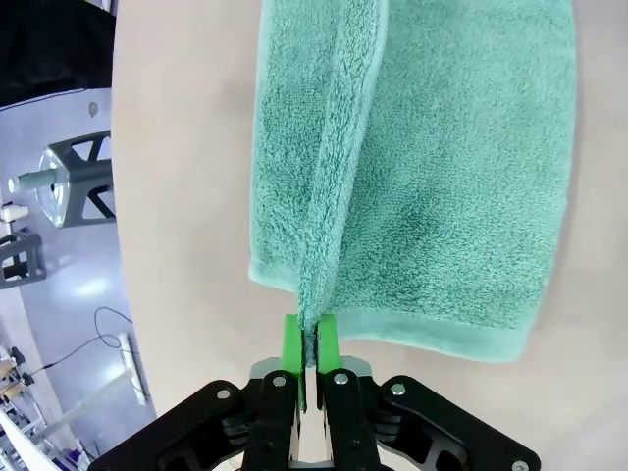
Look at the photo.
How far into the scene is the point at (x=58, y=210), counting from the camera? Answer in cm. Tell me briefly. Its depth is about 100.5 cm.
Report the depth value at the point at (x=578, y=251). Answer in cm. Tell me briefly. Maybe 15.8 cm.
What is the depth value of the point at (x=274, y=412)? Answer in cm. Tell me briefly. 9.1 cm.
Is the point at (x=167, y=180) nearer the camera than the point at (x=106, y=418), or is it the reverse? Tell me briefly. The point at (x=167, y=180) is in front.
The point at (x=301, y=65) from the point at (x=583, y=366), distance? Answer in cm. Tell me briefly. roughly 25.0 cm
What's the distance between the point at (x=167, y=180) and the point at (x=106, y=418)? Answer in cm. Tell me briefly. Best guess: 271.6 cm.
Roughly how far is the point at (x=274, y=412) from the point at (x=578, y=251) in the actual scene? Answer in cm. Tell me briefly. They're about 17.6 cm apart.
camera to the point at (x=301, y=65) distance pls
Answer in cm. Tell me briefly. About 18.3 cm from the camera.
